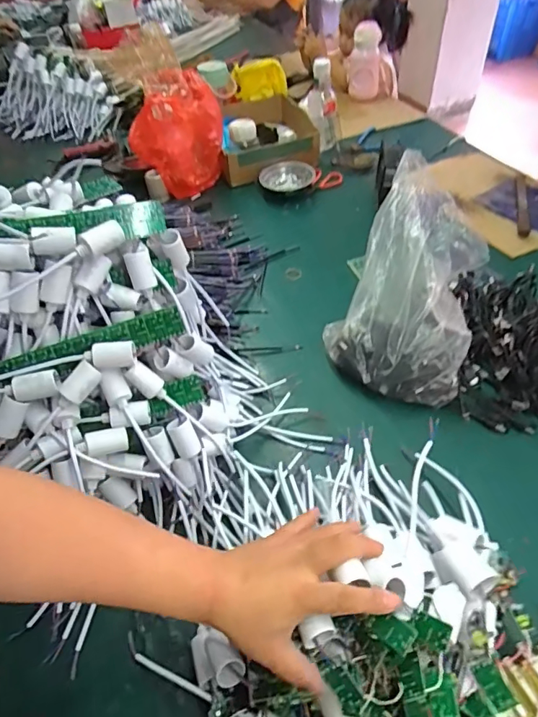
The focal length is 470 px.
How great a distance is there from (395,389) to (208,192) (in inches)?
29.58

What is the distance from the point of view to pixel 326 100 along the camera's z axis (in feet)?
3.93

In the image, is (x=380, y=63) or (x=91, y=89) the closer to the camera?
(x=380, y=63)

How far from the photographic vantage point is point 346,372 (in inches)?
28.69

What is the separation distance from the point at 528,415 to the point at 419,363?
179 millimetres

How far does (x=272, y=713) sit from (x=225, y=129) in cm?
119.7

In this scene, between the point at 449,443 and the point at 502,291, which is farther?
the point at 502,291

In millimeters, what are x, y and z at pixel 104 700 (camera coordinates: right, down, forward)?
(-170, 353, 487)

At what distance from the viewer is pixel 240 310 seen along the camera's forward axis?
2.859 ft

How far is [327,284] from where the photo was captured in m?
0.89

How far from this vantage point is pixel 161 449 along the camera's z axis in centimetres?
55.8

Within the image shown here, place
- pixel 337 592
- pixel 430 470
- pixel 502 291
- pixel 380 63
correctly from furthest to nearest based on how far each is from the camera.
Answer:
pixel 380 63 → pixel 502 291 → pixel 430 470 → pixel 337 592

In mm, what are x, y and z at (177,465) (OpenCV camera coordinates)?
(-111, 129, 569)

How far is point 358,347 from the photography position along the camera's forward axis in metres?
0.71

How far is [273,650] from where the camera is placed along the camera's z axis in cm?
37.9

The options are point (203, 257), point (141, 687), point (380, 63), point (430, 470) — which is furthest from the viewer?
point (380, 63)

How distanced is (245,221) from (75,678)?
0.88 m

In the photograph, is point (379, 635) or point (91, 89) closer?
point (379, 635)

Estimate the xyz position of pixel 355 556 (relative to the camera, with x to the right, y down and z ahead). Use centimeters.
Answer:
(7.5, 17.3, 41.3)

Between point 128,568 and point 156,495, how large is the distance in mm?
262

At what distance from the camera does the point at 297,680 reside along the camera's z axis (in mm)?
387

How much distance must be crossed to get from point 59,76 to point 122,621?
1787 millimetres

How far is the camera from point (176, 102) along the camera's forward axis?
109.8 cm
